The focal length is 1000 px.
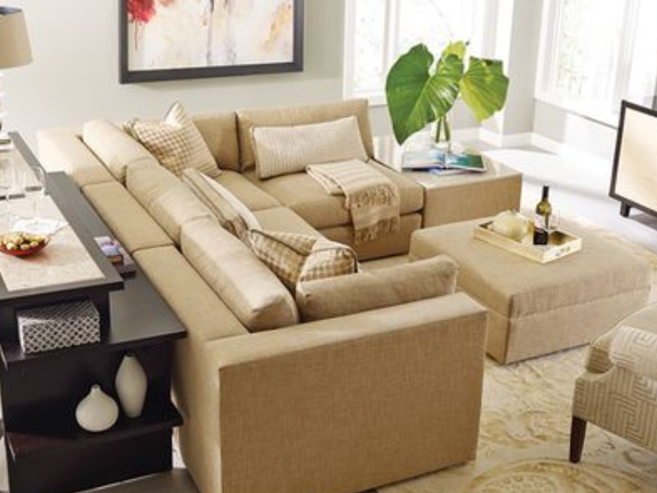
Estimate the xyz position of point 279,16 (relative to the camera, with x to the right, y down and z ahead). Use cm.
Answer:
(-34, -157, 683)

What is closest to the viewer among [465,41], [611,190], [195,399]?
[195,399]

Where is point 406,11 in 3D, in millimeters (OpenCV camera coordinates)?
(585, -1753, 7472)

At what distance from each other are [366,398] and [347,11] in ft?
14.3

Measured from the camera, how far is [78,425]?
333 cm

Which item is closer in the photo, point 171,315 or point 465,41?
point 171,315

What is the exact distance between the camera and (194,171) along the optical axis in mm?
4520

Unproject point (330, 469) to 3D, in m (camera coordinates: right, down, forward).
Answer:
(0.01, 0.75, 3.40)

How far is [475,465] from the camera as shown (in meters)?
3.76

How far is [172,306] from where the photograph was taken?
3.37m

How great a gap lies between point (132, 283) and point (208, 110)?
3445 mm

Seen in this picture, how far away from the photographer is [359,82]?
752 cm

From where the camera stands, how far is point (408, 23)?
7515 millimetres

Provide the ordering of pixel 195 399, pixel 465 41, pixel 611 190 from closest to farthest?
1. pixel 195 399
2. pixel 611 190
3. pixel 465 41

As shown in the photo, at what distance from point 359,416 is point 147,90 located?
12.6 ft

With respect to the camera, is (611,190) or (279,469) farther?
(611,190)

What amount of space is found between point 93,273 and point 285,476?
92 cm

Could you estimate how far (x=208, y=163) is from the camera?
17.6 feet

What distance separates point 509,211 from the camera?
485 cm

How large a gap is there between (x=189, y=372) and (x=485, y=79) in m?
3.28

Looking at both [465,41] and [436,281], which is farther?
[465,41]

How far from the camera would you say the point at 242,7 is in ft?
21.9

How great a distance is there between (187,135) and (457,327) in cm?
237
